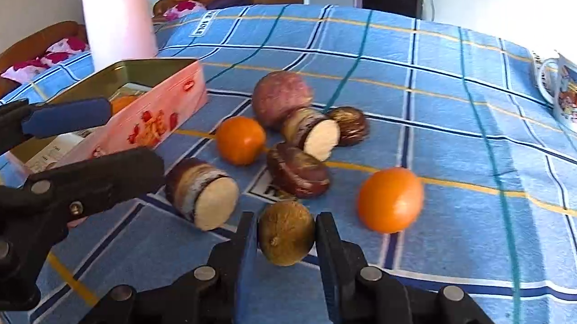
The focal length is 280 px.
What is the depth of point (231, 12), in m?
0.49
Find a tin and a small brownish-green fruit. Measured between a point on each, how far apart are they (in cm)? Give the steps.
Tin: at (154, 113), depth ≈ 21.5 cm
Small brownish-green fruit: at (286, 233), depth ≈ 10.8 cm
Offset across the image ≈ 12.7 cm
Depth offset = 21.5 - 10.8 = 10.7 cm
Total distance = sqrt(offset across the image^2 + depth offset^2) = sqrt(12.7^2 + 10.7^2) = 16.6 cm
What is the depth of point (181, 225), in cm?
15.3
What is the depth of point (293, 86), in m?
0.21
